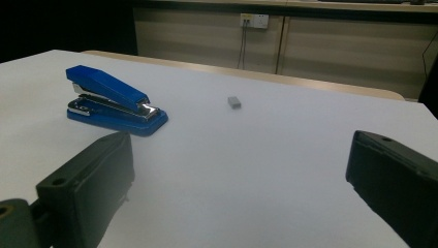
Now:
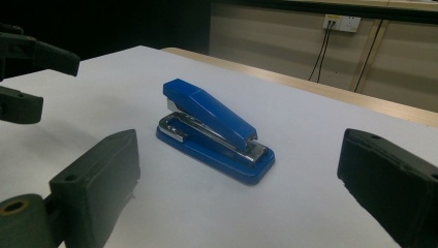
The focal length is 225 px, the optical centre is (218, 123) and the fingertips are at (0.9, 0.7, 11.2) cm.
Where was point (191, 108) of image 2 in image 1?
[91, 85]
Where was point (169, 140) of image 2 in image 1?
[78, 116]
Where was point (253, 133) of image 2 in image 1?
[145, 98]
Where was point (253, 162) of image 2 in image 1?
[146, 119]
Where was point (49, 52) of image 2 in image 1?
out of view
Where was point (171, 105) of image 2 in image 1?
[77, 88]
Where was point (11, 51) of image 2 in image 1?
out of view
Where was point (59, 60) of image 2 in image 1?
out of view
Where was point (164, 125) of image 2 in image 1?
[73, 106]
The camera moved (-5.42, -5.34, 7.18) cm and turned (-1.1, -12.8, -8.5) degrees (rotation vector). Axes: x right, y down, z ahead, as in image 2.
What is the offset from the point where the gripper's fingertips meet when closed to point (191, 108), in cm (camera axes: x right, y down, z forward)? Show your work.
Same point in image 1: (91, 85)
Lens distortion: small
Without the rotation = (91, 85) rotated by (1.1, 12.8, 8.5) degrees = (157, 71)
Disparity in y = 71 - 108 = -37 px
Pixels from centre = 71 - 123 = -52 px
Depth = (focal length * move down - pixels from centre * move ahead) / disparity = (225 * (-5.34) - (-52) * 7.18) / (-37) = (-1201.5 - (-373.36)) / (-37) = -828.14 / (-37) = 22.4 cm
Right of the camera = (x - centre x) * depth / focal length = (191 - 218) * 22.4 / 225 = -2.7 cm
Down from the camera = (y - centre y) * depth / focal length = (108 - 123) * 22.4 / 225 = -1.5 cm
Offset = (right, down, depth) - fingertips = (-2.7, -1.5, 22.4) - (0.9, 0.7, 11.2) = (-3.6, -2.2, 11.2) cm
Is that point where the fingertips would close? no
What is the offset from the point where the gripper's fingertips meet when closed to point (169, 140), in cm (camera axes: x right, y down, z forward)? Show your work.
Same point in image 1: (78, 116)
Lens distortion: small
Without the rotation = (78, 116) rotated by (1.1, 12.8, 8.5) degrees = (142, 98)
Disparity in y = 98 - 140 = -42 px
Pixels from centre = 98 - 123 = -25 px
Depth = (focal length * move down - pixels from centre * move ahead) / disparity = (225 * (-5.34) - (-25) * 7.18) / (-42) = (-1201.5 - (-179.5)) / (-42) = -1022 / (-42) = 24.3 cm
Right of the camera = (x - centre x) * depth / focal length = (169 - 218) * 24.3 / 225 = -5.3 cm
Down from the camera = (y - centre y) * depth / focal length = (140 - 123) * 24.3 / 225 = 1.8 cm
Offset = (right, down, depth) - fingertips = (-5.3, 1.8, 24.3) - (0.9, 0.7, 11.2) = (-6.2, 1.1, 13.1) cm
Is that point where the fingertips would close? no
